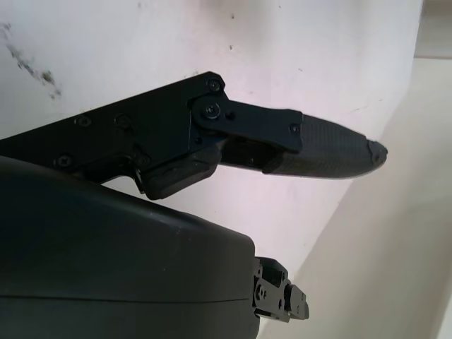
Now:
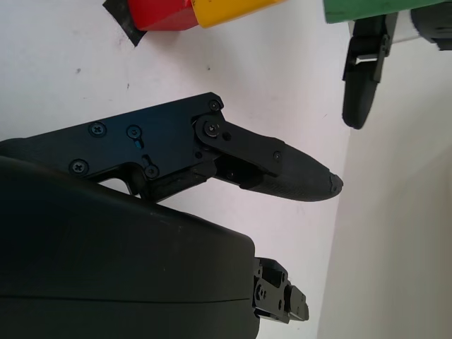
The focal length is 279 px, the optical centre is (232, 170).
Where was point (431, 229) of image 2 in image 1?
[426, 257]
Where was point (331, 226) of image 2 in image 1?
[324, 220]
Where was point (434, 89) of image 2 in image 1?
out of view
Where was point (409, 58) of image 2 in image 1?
out of view
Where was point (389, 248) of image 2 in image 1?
[375, 260]
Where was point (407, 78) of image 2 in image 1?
out of view
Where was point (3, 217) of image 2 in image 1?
on the gripper
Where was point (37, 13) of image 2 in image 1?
out of view
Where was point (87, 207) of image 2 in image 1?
on the gripper
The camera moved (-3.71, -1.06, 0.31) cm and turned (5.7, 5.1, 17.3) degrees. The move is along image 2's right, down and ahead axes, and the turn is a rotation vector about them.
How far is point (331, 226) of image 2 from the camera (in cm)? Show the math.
Same point in image 1: (324, 220)
Lens distortion: small
With the camera's turn undone = (324, 220) rotated by (-5.7, -5.1, -17.3) degrees = (313, 221)
Parallax in x = 313 - 331 = -18 px
Pixels from centre = 313 - 232 = 81 px
Depth = (focal length · move right - pixels from centre · move ahead) / parallax = (279 · (-3.71) - 81 · 0.31) / (-18) = (-1035.09 - 25.11) / (-18) = -1060.2 / (-18) = 58.9 cm
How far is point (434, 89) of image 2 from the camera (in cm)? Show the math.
Same point in image 1: out of view, so can't triangulate
Depth by eye ≈ 100.1 cm
